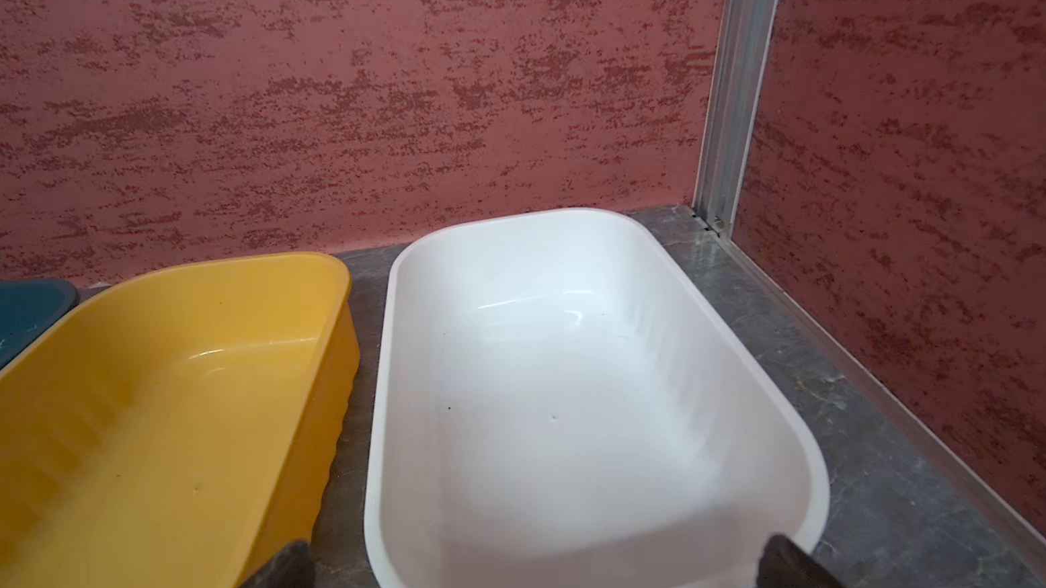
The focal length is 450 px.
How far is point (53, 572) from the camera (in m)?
0.202
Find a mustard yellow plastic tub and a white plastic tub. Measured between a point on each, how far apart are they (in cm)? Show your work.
Mustard yellow plastic tub: at (117, 479), depth ≈ 24.0 cm
White plastic tub: at (597, 459), depth ≈ 23.5 cm
Gap in the image plane ≈ 25.4 cm
Depth gap = 24.0 - 23.5 = 0.5 cm
Distance = √(gap in the image plane² + depth gap²) = √(25.4² + 0.5²) = 25.4 cm
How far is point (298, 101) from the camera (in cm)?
38.9
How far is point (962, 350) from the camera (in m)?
0.275
